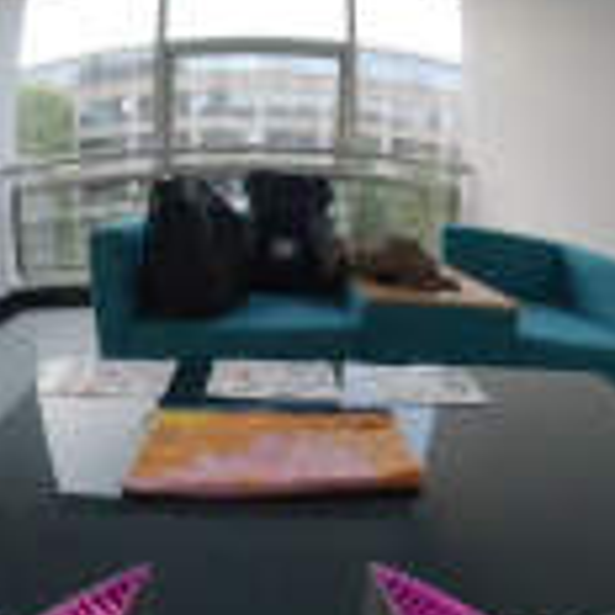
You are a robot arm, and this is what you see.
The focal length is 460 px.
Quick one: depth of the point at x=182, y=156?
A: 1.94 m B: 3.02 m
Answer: B: 3.02 m
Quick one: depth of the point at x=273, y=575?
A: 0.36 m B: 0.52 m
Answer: A: 0.36 m
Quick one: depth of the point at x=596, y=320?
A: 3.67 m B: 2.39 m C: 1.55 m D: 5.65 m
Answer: C: 1.55 m
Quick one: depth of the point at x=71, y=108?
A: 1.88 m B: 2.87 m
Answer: B: 2.87 m
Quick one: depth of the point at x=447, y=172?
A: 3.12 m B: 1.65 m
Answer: A: 3.12 m
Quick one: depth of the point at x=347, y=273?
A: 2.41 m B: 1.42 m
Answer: B: 1.42 m
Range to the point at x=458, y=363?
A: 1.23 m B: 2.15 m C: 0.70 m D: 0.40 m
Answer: A: 1.23 m
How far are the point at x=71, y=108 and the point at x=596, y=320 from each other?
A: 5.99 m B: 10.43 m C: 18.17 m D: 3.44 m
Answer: D: 3.44 m
